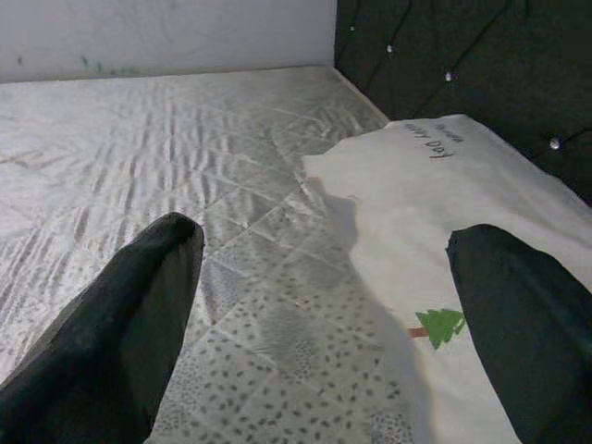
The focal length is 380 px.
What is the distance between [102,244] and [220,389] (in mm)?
340

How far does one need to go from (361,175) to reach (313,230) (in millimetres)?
142

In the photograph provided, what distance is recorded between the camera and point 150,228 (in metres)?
0.09

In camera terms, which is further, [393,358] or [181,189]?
[181,189]

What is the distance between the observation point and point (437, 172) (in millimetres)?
506

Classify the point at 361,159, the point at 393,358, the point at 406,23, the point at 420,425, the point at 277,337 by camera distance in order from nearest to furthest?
the point at 420,425, the point at 393,358, the point at 277,337, the point at 361,159, the point at 406,23

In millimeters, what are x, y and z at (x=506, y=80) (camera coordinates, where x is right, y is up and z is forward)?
(353, 230, 625)

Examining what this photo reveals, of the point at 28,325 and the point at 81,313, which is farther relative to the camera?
the point at 28,325

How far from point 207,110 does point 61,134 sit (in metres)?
0.37

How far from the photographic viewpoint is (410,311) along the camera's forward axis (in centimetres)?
40.6

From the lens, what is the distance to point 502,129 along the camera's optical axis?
0.65 metres

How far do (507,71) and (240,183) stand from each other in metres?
0.52

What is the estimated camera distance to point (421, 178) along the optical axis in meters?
0.51

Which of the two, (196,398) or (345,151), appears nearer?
(196,398)

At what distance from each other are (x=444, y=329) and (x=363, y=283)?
0.422 ft

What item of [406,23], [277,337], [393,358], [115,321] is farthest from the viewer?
[406,23]

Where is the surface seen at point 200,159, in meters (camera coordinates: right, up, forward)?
(-0.212, 0.134, 0.858)

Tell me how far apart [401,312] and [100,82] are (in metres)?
1.25

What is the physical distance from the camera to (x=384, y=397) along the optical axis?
0.44 meters

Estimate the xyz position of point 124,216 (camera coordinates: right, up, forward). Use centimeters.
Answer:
(-30.8, 0.3, 69.0)

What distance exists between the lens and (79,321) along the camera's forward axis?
6.0cm

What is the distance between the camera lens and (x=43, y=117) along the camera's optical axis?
1.02m

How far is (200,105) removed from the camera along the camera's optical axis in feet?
3.60
